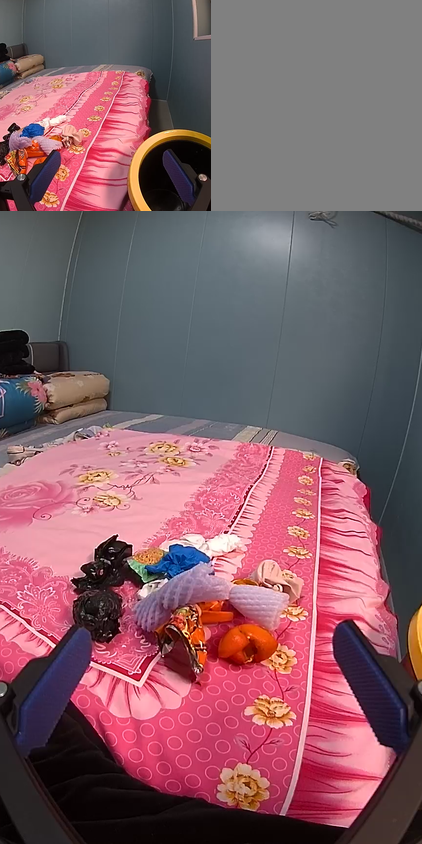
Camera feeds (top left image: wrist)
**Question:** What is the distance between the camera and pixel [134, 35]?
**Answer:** about 149.3 cm

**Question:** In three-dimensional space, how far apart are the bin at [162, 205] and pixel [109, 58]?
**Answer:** about 179.9 cm

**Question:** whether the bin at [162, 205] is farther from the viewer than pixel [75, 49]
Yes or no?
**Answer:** no

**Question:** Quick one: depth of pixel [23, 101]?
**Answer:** about 75.0 cm

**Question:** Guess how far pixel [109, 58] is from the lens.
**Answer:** about 175.3 cm

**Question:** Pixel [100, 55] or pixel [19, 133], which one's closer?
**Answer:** pixel [19, 133]

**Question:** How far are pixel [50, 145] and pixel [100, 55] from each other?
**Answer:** about 171.2 cm

